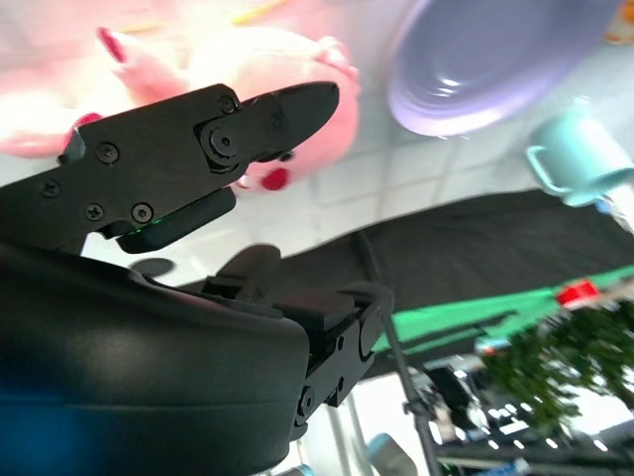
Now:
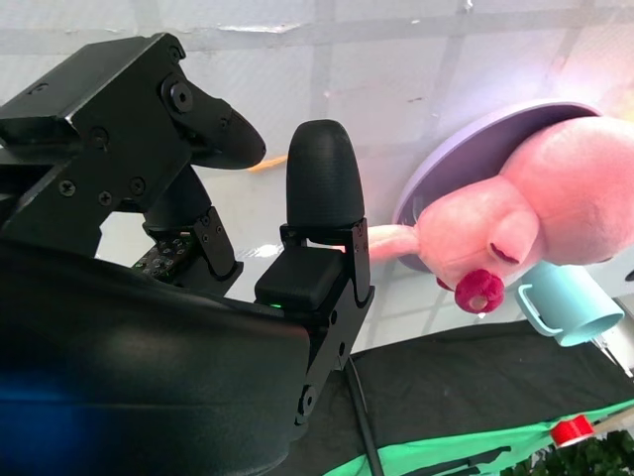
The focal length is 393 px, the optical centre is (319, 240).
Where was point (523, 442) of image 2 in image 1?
[529, 307]
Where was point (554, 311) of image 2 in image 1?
[562, 170]
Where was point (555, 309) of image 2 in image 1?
[563, 168]
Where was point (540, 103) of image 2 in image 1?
out of view
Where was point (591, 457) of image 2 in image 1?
[597, 323]
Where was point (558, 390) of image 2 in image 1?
[566, 258]
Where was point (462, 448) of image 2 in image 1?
[470, 313]
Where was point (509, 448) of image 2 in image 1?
[515, 312]
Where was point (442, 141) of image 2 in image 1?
out of view
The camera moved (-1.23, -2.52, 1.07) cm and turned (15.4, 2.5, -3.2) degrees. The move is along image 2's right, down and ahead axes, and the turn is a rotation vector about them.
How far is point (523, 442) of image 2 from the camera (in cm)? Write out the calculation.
In image 1: (529, 307)
Lens distortion: small
Corrected for the turn = (529, 307) rotated by (-15.4, -2.5, 3.2) degrees = (518, 433)
Parallax in y = 433 - 442 = -9 px, too small to triangulate
Estimated depth ~ 106.0 cm
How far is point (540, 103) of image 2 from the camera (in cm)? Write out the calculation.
In image 1: out of view, so can't triangulate
Estimated depth ~ 25.7 cm
